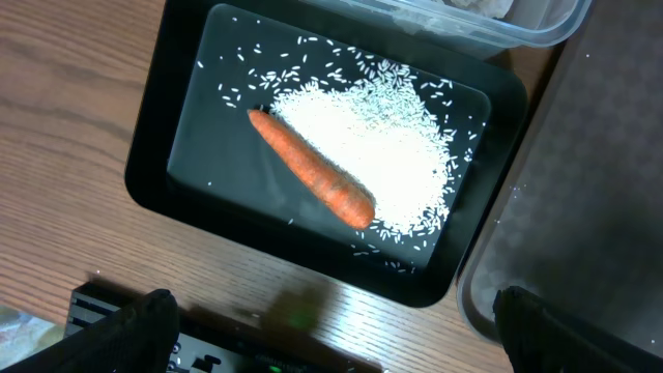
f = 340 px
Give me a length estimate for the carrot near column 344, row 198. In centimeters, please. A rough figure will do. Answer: 14
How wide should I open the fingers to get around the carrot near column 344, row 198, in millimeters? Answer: 24
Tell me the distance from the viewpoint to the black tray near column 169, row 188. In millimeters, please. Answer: 304
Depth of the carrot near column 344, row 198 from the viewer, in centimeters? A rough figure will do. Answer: 27
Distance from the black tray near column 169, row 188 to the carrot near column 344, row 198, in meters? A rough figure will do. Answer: 0.16
